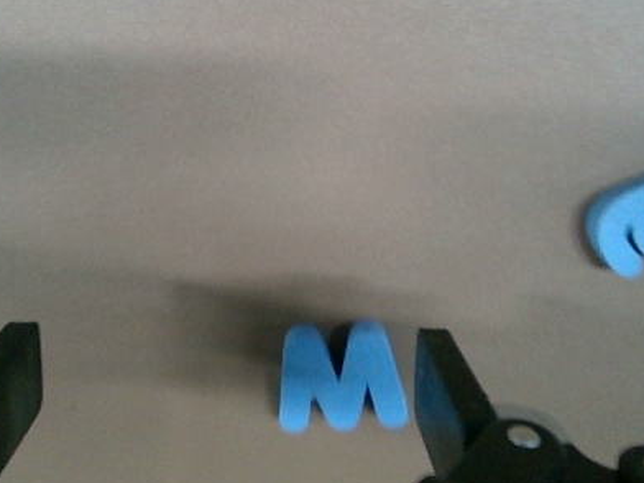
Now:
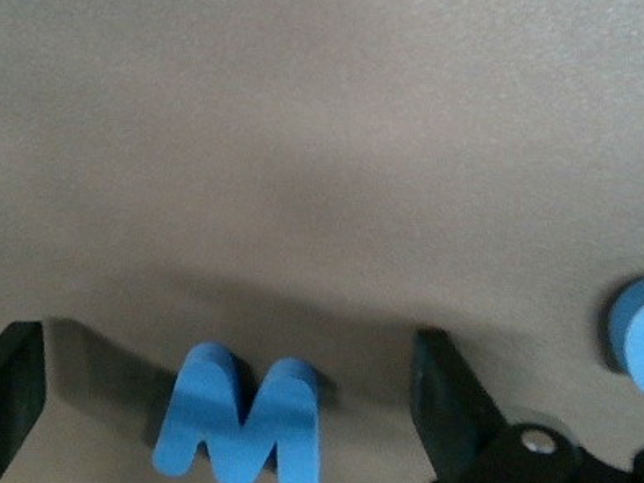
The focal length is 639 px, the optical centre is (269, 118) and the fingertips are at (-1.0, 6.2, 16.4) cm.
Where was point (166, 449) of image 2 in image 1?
[288, 411]
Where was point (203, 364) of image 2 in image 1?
[299, 340]
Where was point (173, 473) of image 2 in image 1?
[297, 430]
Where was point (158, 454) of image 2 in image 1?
[283, 416]
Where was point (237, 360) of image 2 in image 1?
[324, 331]
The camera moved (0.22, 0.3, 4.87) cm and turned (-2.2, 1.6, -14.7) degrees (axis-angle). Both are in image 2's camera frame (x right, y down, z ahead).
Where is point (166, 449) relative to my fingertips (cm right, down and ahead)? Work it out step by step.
In image 1: (288, 411)
Lens distortion: small
With the camera's turn undone = (288, 411) rotated by (2.2, -1.6, 14.7) degrees = (199, 375)
Disparity in y = 375 − 449 = -74 px
Pixels from centre = 375 − 118 = 257 px
Depth = (focal length × move down − pixels from centre × move ahead) / disparity = (639 × 0.3 − 257 × 4.87) / (-74) = (191.7 − 1251.59) / (-74) = -1059.89 / (-74) = 14.3 cm
Right of the camera = (x − centre x) × depth / focal length = (166 − 269) × 14.3 / 639 = -2.3 cm
Down from the camera = (y − centre y) × depth / focal length = (449 − 118) × 14.3 / 639 = 7.4 cm
From the fingertips = (right, down, depth) − fingertips = (-2.3, 7.4, 14.3) − (-1.0, 6.2, 16.4) = (-1.3, 1.2, -2.1) cm
Between the fingers? maybe
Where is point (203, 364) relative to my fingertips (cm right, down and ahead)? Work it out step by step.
In image 1: (299, 340)
Lens distortion: small
With the camera's turn undone = (299, 340) rotated by (2.2, -1.6, 14.7) degrees = (228, 311)
Disparity in y = 311 − 364 = -53 px
Pixels from centre = 311 − 118 = 193 px
Depth = (focal length × move down − pixels from centre × move ahead) / disparity = (639 × 0.3 − 193 × 4.87) / (-53) = (191.7 − 939.91) / (-53) = -748.21 / (-53) = 14.1 cm
Right of the camera = (x − centre x) × depth / focal length = (203 − 269) × 14.1 / 639 = -1.5 cm
Down from the camera = (y − centre y) × depth / focal length = (364 − 118) × 14.1 / 639 = 5.4 cm
From the fingertips = (right, down, depth) − fingertips = (-1.5, 5.4, 14.1) − (-1.0, 6.2, 16.4) = (-0.5, -0.8, -2.3) cm
Between the fingers? yes
